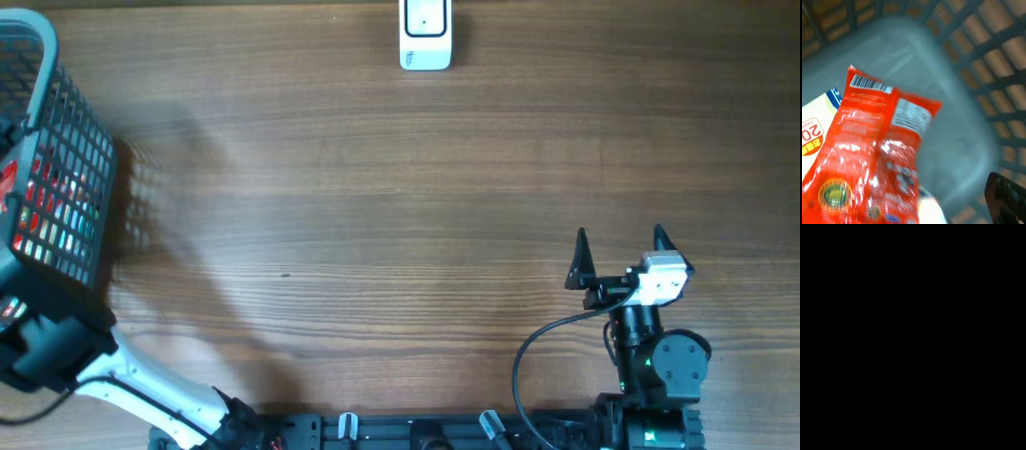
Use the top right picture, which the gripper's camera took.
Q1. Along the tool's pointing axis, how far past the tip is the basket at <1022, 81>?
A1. Around 0.082 meters forward.

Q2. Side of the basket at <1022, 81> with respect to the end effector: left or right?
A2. From what I can see, right.

